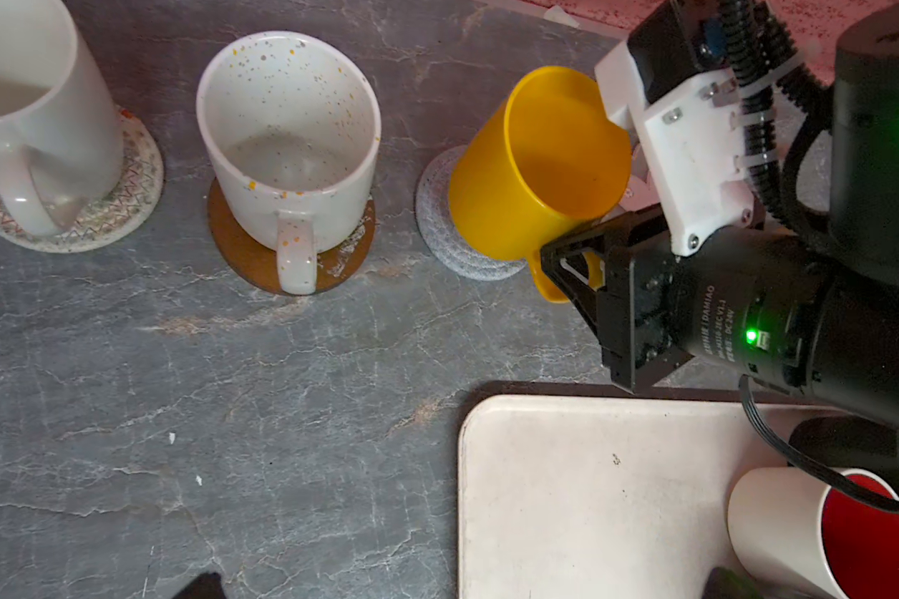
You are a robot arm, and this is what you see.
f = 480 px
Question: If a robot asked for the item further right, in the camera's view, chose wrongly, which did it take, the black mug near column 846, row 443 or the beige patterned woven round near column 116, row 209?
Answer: the beige patterned woven round

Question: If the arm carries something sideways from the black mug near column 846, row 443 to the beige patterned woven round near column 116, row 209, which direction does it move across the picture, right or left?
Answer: left

